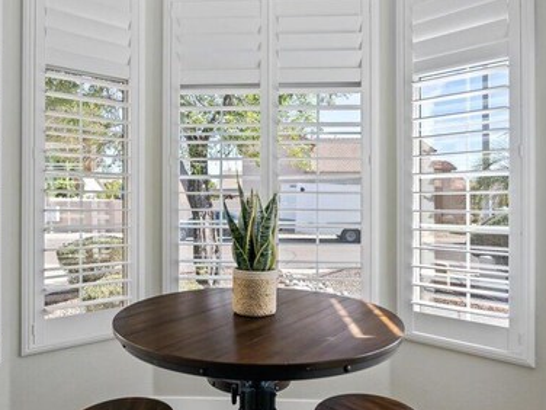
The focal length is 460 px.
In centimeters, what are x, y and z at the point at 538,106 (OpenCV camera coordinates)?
(130, -49, 240)

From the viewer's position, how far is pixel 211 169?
9.40 ft

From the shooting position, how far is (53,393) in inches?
97.9

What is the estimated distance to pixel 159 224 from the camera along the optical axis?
9.53ft

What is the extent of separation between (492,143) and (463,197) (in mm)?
316

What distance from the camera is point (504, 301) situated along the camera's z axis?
98.5 inches

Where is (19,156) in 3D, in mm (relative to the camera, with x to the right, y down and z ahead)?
(-1341, -257, 2345)

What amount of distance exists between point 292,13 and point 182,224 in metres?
1.49

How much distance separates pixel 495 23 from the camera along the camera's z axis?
2.50m

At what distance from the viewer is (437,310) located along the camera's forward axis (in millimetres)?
2719

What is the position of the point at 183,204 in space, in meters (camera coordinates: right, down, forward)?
(-0.57, -0.01, 2.89)

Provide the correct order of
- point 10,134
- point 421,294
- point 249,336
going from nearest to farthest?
1. point 249,336
2. point 10,134
3. point 421,294

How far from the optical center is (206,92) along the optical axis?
9.44 ft

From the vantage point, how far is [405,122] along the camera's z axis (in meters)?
2.81

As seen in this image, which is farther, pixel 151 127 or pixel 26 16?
pixel 151 127

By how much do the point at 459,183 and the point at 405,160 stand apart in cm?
33

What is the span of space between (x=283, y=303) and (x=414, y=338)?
3.59ft

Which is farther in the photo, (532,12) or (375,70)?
(375,70)

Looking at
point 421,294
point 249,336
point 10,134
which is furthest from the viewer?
point 421,294

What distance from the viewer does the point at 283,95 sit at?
2907 mm

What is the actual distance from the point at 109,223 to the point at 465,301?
80.2 inches

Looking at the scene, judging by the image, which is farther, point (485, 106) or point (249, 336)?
point (485, 106)

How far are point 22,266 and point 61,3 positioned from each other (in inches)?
57.5
